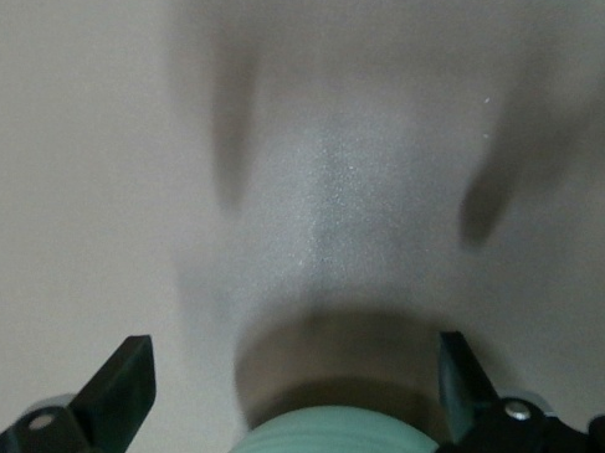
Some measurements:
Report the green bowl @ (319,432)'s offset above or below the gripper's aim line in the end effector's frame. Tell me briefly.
It's 46 millimeters down in the gripper's frame.

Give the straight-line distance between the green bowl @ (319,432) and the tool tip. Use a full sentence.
The green bowl @ (319,432) is located 48 millimeters from the end effector's fingertips.

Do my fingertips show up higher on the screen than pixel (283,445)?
Yes.

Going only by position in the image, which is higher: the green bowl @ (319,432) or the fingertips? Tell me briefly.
The fingertips are higher in the image.

